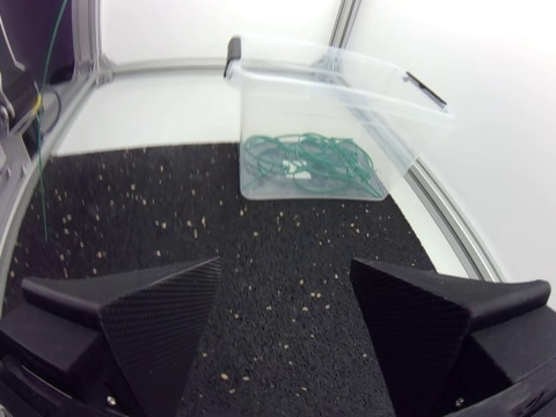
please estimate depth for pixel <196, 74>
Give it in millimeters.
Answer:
About 641 mm
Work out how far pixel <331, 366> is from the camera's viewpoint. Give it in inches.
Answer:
About 8.8 in
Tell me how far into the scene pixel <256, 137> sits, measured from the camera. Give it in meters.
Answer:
About 0.274 m
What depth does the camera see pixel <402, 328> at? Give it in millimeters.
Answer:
About 66 mm
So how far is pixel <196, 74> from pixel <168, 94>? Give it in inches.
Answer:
About 5.7 in
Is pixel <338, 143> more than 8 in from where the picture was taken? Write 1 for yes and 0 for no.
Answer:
1
